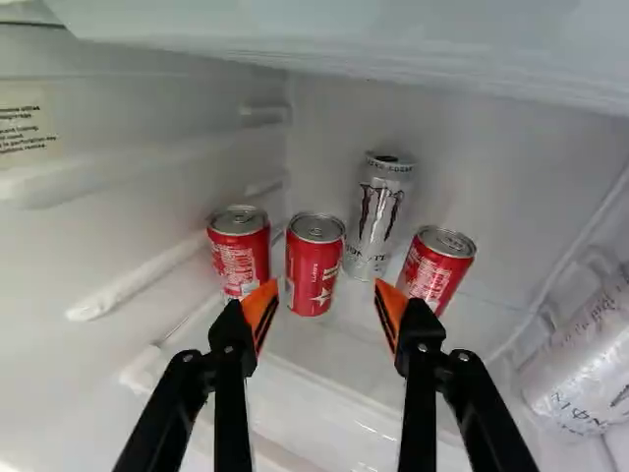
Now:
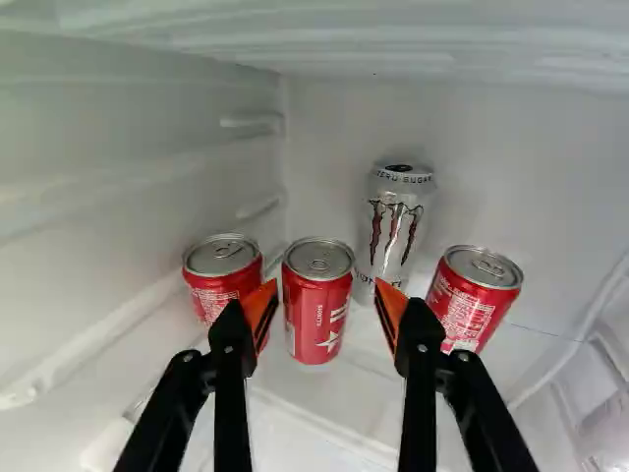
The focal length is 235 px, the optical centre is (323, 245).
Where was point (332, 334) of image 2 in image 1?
[324, 291]
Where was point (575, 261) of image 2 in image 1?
[530, 244]
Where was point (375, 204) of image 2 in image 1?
[365, 187]
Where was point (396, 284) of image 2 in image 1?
[380, 258]
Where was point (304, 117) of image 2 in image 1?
[308, 108]
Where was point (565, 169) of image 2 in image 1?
[524, 166]
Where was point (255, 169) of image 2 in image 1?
[264, 152]
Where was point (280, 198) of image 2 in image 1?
[283, 179]
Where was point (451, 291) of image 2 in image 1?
[420, 259]
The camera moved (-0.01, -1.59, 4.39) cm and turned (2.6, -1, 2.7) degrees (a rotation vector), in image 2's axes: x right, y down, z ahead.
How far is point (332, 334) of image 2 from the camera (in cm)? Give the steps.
Same point in image 1: (324, 291)
Lens distortion: small
Without the rotation = (324, 291) rotated by (-2.6, 1, -2.7) degrees = (331, 302)
Shift in y = 302 - 334 = -32 px
Pixels from centre = 302 - 245 = 57 px
Depth = (focal length × move down - pixels from centre × move ahead) / shift = (235 × (-1.59) - 57 × 4.39) / (-32) = (-373.65 - 250.23) / (-32) = -623.88 / (-32) = 19.5 cm
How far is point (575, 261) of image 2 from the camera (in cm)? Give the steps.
Same point in image 1: (530, 244)
Lens distortion: too large to triangulate
Depth ≈ 22.9 cm
